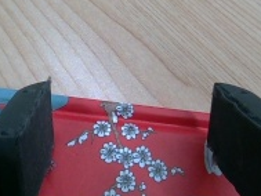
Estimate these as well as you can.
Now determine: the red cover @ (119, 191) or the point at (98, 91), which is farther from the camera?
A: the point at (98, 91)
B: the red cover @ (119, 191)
A
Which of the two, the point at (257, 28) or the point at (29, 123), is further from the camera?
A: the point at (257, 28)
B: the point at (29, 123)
A
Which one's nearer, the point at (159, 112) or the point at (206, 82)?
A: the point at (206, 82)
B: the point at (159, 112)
B
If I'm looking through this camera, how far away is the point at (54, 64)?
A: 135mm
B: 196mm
A
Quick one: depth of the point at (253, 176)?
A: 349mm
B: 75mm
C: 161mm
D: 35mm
B
